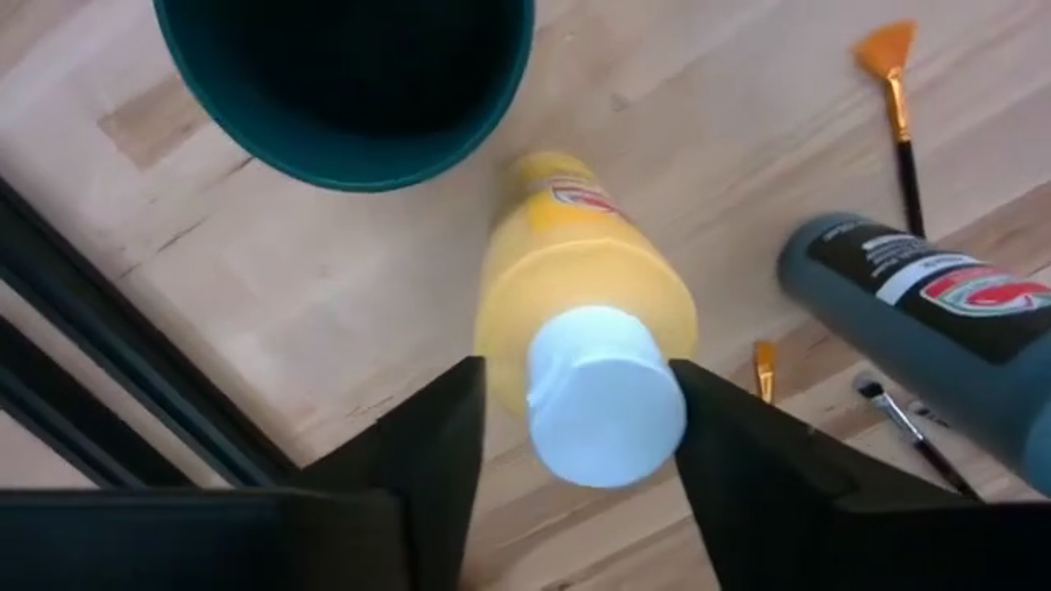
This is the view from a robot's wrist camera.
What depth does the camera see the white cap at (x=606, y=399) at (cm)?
8.7 cm.
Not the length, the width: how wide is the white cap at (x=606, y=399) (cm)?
2.6 cm.
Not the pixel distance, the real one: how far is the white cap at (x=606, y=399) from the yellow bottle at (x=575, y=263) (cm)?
3.2 cm.
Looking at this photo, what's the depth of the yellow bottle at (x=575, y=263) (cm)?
10.8 cm.
